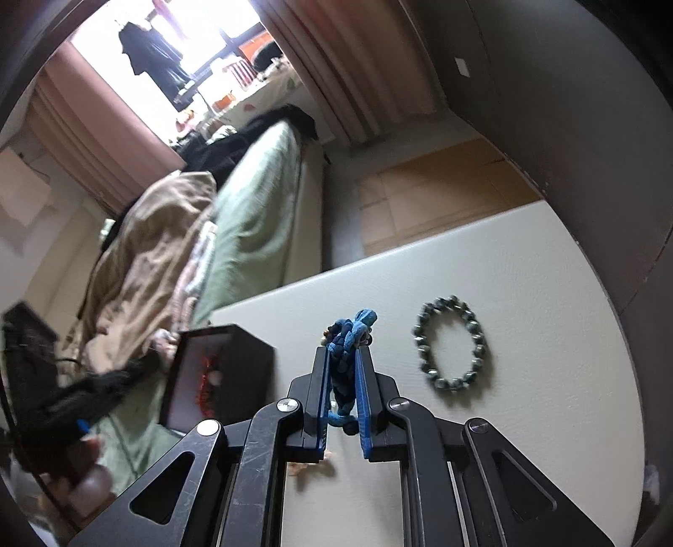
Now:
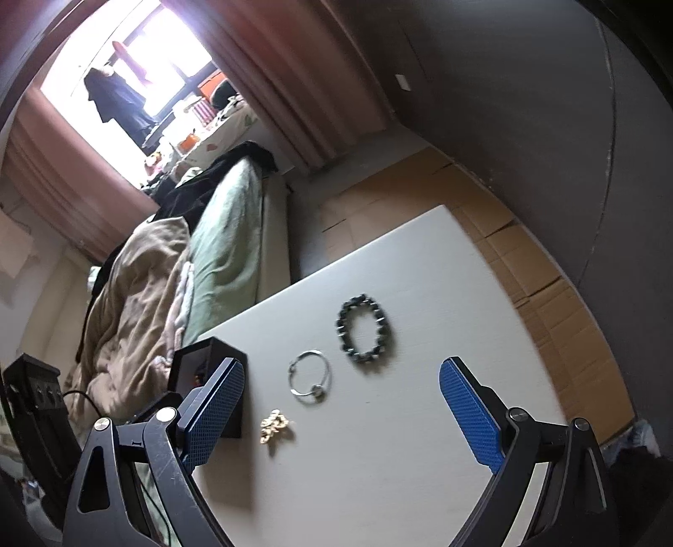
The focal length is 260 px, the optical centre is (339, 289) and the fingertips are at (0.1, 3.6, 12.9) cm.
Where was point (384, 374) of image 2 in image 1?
[476, 411]
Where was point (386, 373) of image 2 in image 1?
[479, 410]
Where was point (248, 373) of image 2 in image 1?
[275, 374]
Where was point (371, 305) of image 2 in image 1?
[465, 314]
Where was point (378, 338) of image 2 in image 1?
[475, 363]
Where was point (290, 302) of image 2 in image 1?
[340, 289]
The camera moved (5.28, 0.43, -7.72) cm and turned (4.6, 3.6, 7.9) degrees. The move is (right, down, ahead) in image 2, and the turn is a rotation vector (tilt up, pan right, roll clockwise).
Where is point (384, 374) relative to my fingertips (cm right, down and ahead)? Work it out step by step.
Same point in image 1: (476, 411)
Lens distortion: too large to triangulate
Depth ≈ 21.7 cm
Right of the camera ≈ 3.9 cm
Down from the camera ≈ 7.4 cm
Offset = (right, down, depth) - fingertips = (3.9, 7.4, 21.7) - (0.1, 3.6, 12.9) = (3.8, 3.8, 8.8) cm
Between the fingers? no
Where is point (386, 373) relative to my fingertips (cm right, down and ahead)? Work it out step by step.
Same point in image 1: (479, 410)
Lens distortion: too large to triangulate
Depth ≈ 21.7 cm
Right of the camera ≈ 4.1 cm
Down from the camera ≈ 7.3 cm
Offset = (right, down, depth) - fingertips = (4.1, 7.3, 21.7) - (0.1, 3.6, 12.9) = (4.0, 3.7, 8.8) cm
Between the fingers? no
